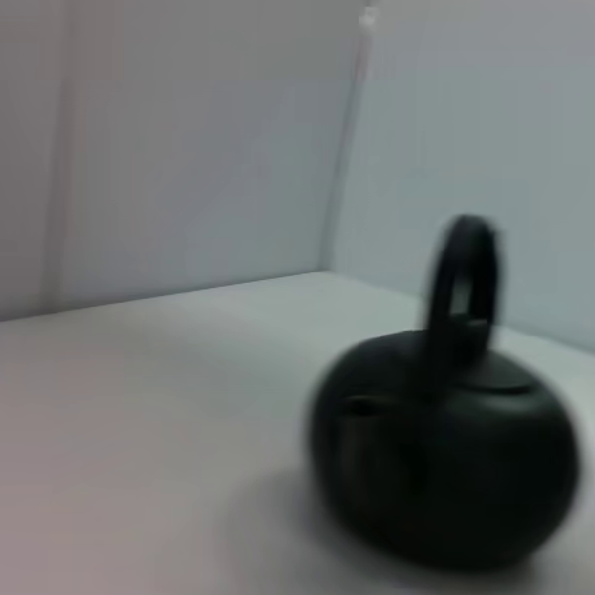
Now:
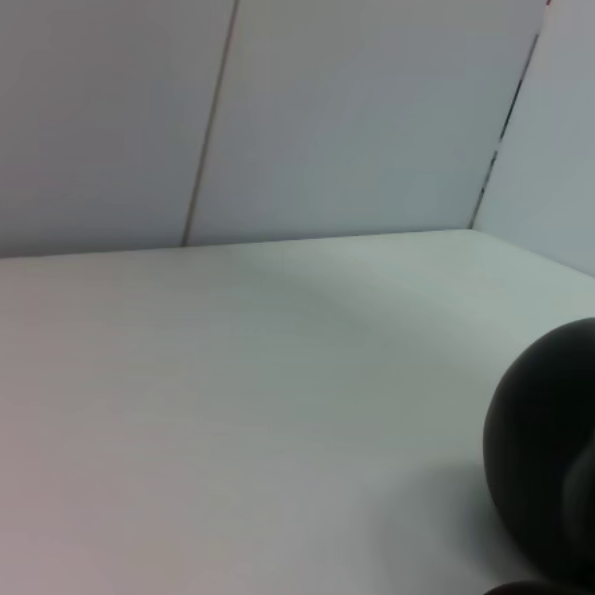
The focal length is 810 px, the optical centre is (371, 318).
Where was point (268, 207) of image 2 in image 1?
[126, 271]
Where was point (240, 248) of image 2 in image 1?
[103, 310]
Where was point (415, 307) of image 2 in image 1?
[266, 345]
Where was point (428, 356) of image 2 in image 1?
[277, 386]
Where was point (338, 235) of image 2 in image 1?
[196, 289]
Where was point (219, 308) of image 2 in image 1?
[85, 365]
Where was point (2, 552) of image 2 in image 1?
out of view
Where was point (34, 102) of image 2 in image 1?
out of view
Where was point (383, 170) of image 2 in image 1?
[231, 227]
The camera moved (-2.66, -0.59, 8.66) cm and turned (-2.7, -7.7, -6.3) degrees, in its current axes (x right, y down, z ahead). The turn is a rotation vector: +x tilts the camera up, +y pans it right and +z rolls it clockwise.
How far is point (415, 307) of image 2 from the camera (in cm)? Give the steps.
Match in image 1: (266, 345)
Lens distortion: small
Without the rotation = (266, 345) rotated by (2.7, 7.7, 6.3) degrees = (375, 301)
Disparity in x = 375 - 415 = -40 px
Pixels from centre = 375 - 371 = 4 px
Depth = (focal length * move right - pixels from centre * move ahead) / disparity = (810 * (-2.66) - 4 * 8.66) / (-40) = (-2154.6 - 34.64) / (-40) = -2189.24 / (-40) = 54.7 cm
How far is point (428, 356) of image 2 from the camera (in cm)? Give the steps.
Match in image 1: (277, 386)
Lens distortion: small
Without the rotation = (277, 386) rotated by (2.7, 7.7, 6.3) degrees = (381, 343)
Disparity in x = 381 - 428 = -47 px
Pixels from centre = 381 - 371 = 10 px
Depth = (focal length * move right - pixels from centre * move ahead) / disparity = (810 * (-2.66) - 10 * 8.66) / (-47) = (-2154.6 - 86.6) / (-47) = -2241.2 / (-47) = 47.7 cm
